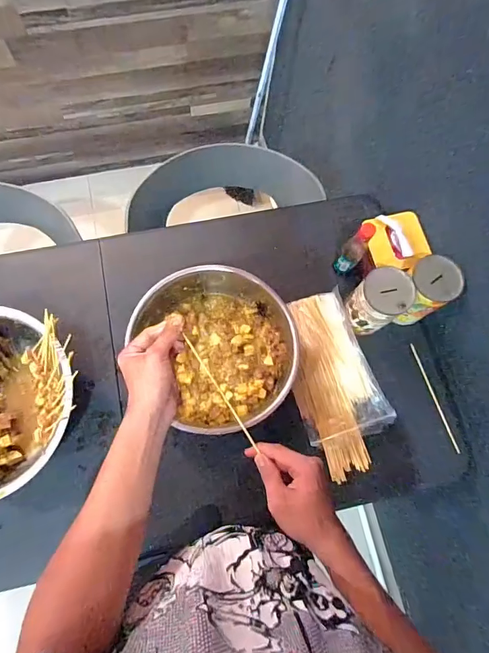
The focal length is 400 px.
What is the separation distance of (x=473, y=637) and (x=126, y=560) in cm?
69.5

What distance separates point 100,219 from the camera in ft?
5.334

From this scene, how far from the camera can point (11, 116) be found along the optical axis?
132.3 cm

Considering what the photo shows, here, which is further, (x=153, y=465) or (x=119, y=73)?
(x=119, y=73)

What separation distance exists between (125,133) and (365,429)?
1.358 m

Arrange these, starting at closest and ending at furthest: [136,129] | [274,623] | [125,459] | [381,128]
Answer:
[274,623], [125,459], [381,128], [136,129]

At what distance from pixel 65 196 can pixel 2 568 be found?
4.321 feet

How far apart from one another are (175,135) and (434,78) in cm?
108.0

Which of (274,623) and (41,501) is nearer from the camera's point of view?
(274,623)

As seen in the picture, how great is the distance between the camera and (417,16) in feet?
2.247

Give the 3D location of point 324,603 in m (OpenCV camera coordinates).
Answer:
(0.070, 0.246, 0.368)

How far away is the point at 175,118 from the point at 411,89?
3.258 feet

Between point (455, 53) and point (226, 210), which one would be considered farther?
point (226, 210)

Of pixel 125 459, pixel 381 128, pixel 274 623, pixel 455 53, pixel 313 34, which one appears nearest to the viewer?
pixel 274 623

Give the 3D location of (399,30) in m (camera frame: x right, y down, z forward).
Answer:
(0.278, -0.533, 0.728)

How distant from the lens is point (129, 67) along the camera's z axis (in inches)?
50.30

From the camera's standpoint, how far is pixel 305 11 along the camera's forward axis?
3.365 feet

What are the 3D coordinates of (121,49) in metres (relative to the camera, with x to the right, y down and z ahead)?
(-0.386, -0.866, 1.221)

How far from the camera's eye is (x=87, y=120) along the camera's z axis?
141.3 centimetres

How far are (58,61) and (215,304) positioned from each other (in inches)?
41.57

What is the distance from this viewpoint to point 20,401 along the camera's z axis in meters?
0.717

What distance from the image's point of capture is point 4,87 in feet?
4.075

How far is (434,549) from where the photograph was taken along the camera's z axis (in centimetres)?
79.5
